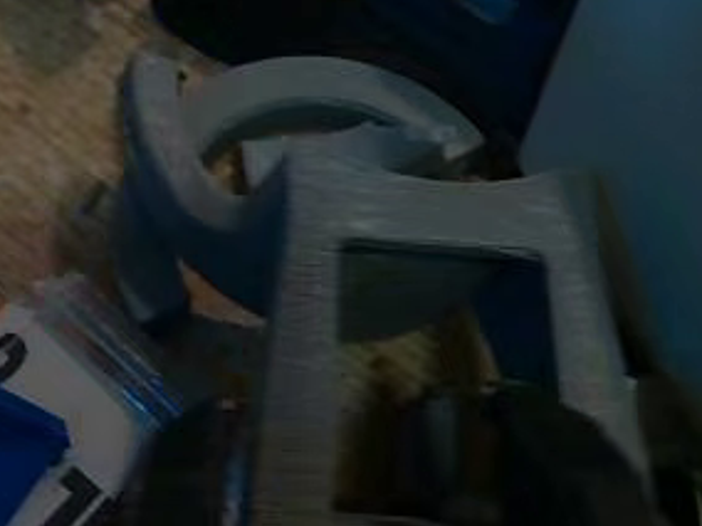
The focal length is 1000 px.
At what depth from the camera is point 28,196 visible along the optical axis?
0.17 m

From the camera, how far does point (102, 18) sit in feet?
0.65

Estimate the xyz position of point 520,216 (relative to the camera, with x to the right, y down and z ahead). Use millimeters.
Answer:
(19, -5, 115)

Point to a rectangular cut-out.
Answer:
(443,319)

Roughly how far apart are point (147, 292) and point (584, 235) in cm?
5.4

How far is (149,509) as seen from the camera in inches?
3.04

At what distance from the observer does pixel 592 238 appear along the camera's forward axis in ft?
0.37

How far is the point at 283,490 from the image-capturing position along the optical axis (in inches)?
3.82

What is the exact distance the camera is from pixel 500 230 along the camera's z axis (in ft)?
0.38

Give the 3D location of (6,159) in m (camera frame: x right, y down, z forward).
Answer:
(-0.062, -0.019, 0.177)

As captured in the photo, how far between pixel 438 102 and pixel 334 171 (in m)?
0.08

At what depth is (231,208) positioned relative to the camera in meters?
0.12

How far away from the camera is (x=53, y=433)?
0.446 feet

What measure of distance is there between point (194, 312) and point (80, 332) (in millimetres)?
28

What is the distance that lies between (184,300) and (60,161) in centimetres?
6.4
